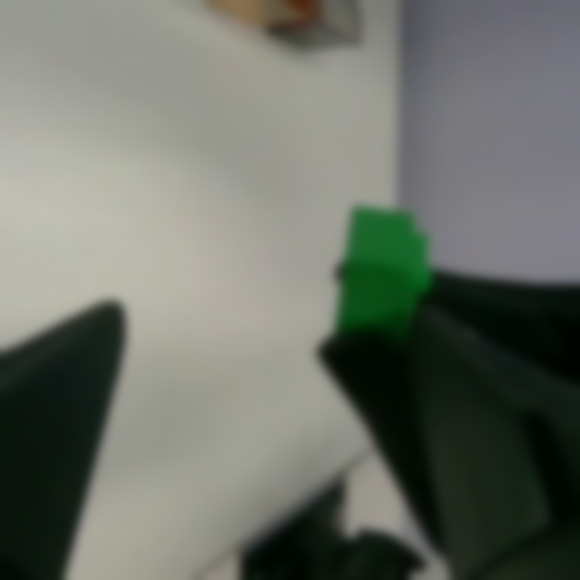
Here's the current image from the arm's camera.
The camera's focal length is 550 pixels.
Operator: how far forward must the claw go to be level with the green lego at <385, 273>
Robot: 0.6 centimetres
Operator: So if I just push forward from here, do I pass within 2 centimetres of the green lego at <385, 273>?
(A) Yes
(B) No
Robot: B
